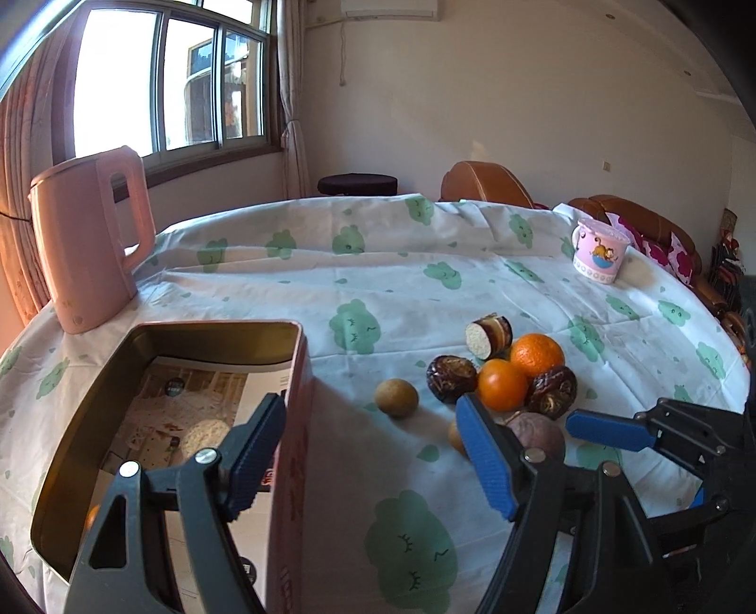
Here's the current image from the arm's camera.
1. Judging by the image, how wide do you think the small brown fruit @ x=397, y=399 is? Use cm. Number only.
2.8
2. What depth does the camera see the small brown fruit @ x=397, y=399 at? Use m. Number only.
0.170
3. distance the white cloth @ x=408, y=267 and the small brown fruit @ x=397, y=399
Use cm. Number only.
21.8
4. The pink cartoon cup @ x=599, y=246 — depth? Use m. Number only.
0.331
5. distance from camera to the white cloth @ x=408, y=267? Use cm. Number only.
35.2
